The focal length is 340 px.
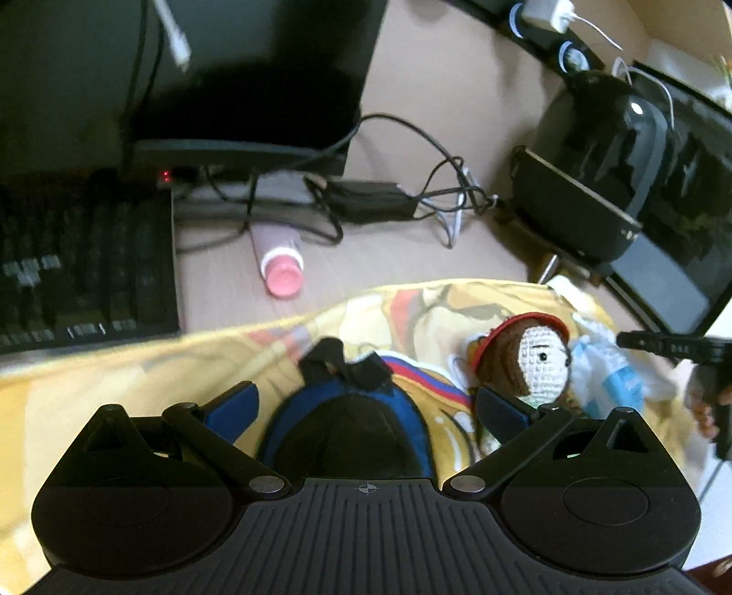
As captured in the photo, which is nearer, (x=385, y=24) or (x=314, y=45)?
(x=314, y=45)

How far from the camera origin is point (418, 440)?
185 millimetres

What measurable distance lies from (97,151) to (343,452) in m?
0.242

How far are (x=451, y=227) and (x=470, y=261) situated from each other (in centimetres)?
6.3

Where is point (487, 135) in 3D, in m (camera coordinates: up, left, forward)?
(0.267, -0.192, 0.478)

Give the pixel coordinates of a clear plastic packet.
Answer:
(609, 371)

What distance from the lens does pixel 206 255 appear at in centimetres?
27.0

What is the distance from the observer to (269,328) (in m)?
0.228

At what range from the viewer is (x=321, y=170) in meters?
0.240

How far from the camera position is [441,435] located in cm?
20.1

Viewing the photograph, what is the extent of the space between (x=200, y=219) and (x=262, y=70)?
0.161 meters

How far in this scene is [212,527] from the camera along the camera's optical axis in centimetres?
4.3

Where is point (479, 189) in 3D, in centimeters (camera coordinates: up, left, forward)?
(13.2, -13.1, 37.0)

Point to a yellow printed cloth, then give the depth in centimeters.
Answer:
(137, 366), 16.8 centimeters

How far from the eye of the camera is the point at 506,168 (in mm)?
534

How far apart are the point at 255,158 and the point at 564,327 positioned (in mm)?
248

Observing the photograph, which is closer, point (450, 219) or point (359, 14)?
point (359, 14)

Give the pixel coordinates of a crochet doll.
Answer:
(526, 357)

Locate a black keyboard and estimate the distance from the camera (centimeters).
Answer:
[78, 270], 16.1 centimeters

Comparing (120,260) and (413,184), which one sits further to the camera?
(413,184)

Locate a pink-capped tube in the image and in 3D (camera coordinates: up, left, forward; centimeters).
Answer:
(282, 270), at (2.3, 6.0, 24.0)

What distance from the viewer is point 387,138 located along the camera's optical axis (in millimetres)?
426
